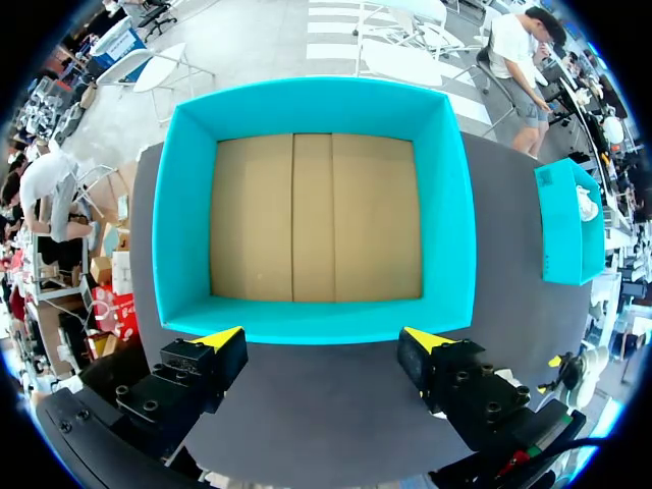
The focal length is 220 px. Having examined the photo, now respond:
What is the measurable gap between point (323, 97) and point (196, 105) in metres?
0.178

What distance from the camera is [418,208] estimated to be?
33.5 centimetres

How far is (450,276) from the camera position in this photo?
24.5cm

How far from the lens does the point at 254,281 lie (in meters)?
0.332

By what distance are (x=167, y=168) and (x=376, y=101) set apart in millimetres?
289

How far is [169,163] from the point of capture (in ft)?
0.687

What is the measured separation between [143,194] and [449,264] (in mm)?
582

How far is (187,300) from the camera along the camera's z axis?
258 mm

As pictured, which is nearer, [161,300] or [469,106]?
[161,300]

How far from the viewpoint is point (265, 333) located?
0.205 meters

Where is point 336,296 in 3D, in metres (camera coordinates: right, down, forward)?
(0.019, 0.074, 0.332)

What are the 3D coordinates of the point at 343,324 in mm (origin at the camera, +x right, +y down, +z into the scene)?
(22, 86, 236)

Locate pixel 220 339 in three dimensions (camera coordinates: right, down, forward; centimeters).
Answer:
(-4.9, 4.3, 8.7)

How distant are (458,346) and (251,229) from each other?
32.1 cm

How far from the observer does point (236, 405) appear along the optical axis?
1.105ft

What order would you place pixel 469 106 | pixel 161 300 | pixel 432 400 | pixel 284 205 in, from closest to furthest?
pixel 432 400 < pixel 161 300 < pixel 284 205 < pixel 469 106

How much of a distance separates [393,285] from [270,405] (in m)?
0.335

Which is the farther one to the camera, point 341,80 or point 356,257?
point 356,257

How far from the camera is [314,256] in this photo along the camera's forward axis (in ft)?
1.091

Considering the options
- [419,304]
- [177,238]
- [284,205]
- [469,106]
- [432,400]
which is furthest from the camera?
[469,106]

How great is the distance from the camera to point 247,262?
0.332 m

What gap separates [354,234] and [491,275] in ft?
1.001

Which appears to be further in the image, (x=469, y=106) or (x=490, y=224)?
(x=469, y=106)
